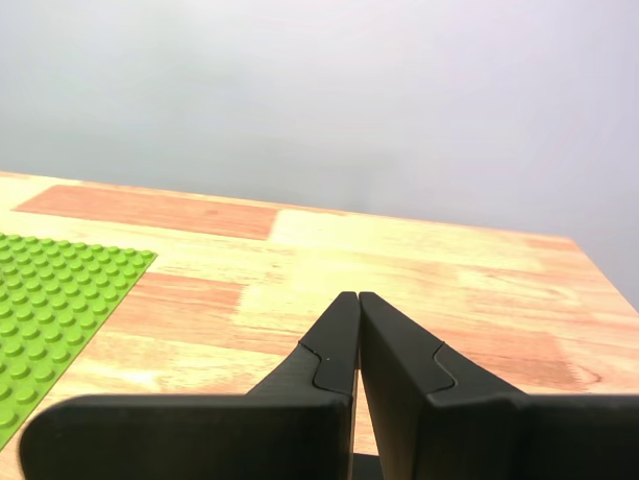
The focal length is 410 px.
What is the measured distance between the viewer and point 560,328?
35.3cm

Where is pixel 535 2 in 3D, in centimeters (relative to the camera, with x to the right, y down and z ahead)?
(43.5, -47.9, 81.1)

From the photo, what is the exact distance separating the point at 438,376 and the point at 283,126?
979 mm

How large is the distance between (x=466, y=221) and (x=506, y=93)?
1.068ft

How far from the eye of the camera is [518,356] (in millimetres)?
320

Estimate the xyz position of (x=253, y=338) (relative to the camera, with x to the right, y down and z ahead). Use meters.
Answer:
(-0.050, 0.075, 0.314)

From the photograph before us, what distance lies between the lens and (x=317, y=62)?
35.80 inches

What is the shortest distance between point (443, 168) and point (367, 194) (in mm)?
198

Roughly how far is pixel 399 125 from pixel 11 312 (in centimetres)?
83.8

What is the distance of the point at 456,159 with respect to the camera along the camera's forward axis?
98.7 cm

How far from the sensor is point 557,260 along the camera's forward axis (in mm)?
454

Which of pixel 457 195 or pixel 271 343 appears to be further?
pixel 457 195

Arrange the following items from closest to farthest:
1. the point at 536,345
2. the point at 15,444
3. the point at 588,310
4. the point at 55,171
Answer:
the point at 15,444 → the point at 536,345 → the point at 588,310 → the point at 55,171

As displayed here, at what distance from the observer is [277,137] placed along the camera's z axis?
100.4cm

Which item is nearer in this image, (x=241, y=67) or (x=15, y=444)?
(x=15, y=444)

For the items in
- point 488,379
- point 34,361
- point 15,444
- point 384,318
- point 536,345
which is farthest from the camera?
point 536,345

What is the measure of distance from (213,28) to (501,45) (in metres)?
0.623

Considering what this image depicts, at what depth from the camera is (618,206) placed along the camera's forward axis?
997mm

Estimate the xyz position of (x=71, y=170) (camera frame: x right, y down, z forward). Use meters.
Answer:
(-0.659, -0.184, 1.091)

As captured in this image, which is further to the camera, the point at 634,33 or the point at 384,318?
the point at 634,33

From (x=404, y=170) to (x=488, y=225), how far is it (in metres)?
0.270

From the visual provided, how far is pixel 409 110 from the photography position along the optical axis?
37.04 inches

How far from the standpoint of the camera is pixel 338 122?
972 mm
